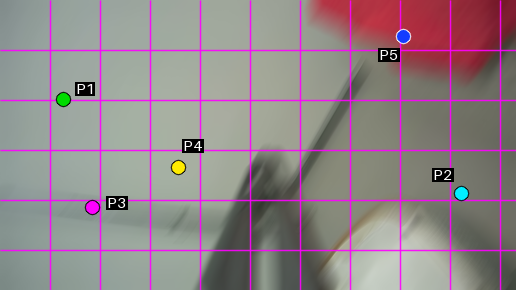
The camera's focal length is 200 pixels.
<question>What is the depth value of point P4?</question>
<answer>0.725m.</answer>
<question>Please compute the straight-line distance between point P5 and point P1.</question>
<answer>0.763m.</answer>
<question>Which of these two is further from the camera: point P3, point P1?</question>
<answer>Point P3.</answer>
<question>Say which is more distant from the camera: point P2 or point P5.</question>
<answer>Point P2.</answer>
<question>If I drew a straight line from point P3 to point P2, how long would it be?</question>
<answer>1.124m.</answer>
